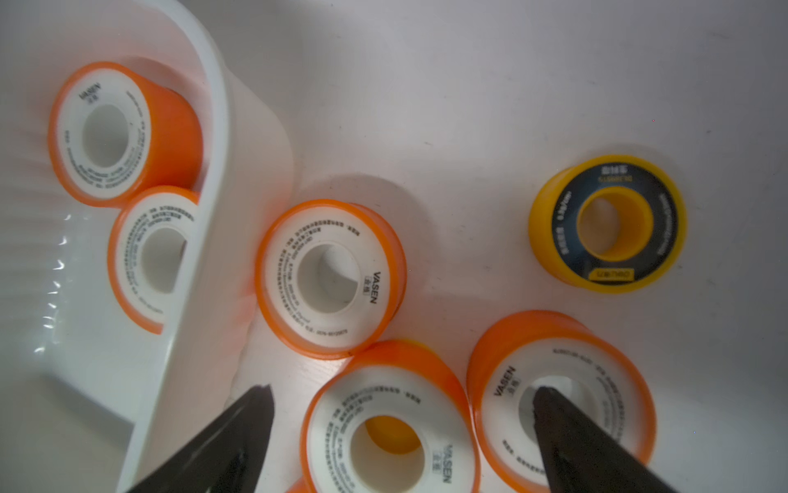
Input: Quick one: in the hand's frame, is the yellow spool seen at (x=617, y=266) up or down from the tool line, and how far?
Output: up: 2.8cm
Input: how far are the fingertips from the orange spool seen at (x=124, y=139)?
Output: 18.8cm
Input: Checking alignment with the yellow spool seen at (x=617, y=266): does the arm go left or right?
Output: right
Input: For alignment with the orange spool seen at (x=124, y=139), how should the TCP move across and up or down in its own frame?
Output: left: 14.8cm, up: 6.9cm
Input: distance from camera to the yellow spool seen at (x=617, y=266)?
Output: 11.8cm
